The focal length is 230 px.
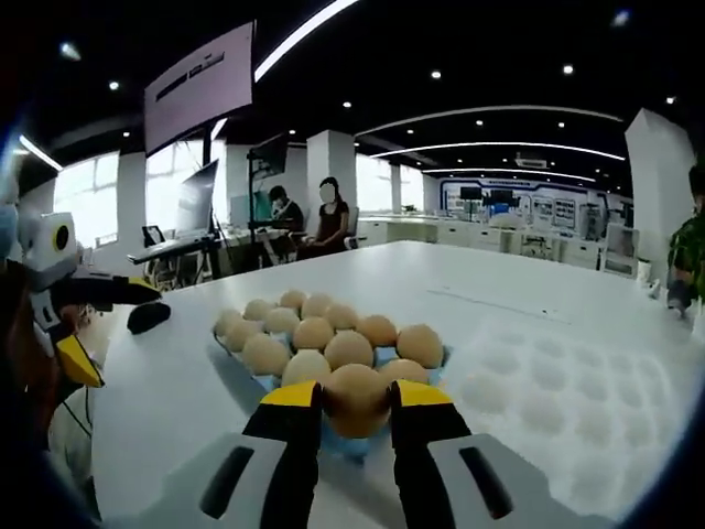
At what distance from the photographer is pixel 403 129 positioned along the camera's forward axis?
443.3 centimetres

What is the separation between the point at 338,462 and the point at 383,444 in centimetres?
3.4

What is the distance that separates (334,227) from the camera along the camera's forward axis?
2.319m

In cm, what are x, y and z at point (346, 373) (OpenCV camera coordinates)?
(-0.5, 5.3, 11.4)

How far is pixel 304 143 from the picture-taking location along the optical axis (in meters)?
4.799

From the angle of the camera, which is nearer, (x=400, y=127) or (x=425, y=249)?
(x=425, y=249)

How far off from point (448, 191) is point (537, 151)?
2.932 metres

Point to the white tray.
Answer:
[551,387]

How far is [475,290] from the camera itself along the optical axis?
1.444ft

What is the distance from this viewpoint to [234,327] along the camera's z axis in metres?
0.204

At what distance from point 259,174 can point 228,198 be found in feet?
9.824

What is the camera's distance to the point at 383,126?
399.7cm

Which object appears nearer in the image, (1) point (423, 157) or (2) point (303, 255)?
(2) point (303, 255)

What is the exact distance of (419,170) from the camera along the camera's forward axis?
591.8 centimetres

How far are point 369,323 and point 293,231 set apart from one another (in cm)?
263.9

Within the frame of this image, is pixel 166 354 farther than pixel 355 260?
No

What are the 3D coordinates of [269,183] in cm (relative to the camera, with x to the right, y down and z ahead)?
(-193.2, -199.1, 463.1)

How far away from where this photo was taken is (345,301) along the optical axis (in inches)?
16.33

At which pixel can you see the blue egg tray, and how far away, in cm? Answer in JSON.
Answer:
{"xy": [268, 384], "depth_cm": 15.2}
